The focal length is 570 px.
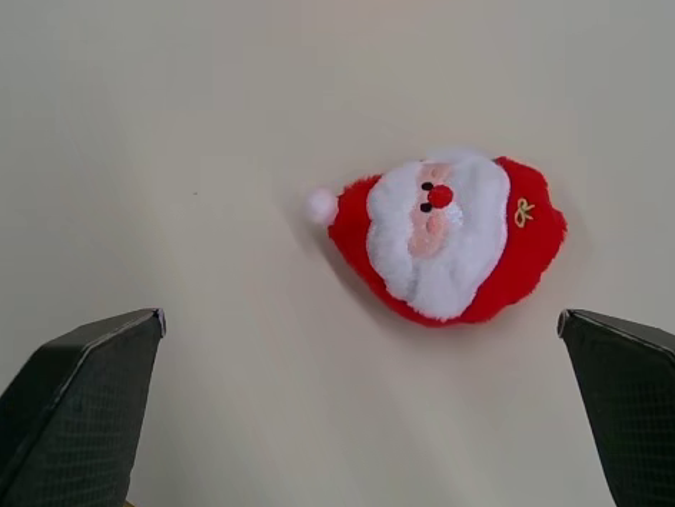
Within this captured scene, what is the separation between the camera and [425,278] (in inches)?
7.48

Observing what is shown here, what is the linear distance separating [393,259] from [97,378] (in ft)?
0.43

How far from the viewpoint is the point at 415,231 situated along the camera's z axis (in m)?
0.19

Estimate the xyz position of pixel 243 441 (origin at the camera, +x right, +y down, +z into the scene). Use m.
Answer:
(-0.035, 0.070, 0.207)

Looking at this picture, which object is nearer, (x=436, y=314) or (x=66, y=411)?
(x=66, y=411)

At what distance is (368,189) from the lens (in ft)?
0.69

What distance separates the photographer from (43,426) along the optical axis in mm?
60

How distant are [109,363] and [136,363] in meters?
0.01

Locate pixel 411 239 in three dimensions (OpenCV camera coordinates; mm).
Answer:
(25, -5, 193)

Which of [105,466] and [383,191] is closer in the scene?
[105,466]

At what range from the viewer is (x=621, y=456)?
8.2cm

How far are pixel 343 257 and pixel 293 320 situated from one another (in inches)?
1.38

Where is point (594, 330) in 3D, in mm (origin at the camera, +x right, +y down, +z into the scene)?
(43, 13, 94)

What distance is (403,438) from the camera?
0.21 meters

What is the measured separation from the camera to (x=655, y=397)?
74 mm

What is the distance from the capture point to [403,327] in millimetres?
224

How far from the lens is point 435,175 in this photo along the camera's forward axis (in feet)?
0.66

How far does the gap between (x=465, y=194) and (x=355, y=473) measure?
107 mm

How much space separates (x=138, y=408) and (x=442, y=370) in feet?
0.48

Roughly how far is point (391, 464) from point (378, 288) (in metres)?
0.06

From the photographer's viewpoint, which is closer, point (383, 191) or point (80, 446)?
point (80, 446)
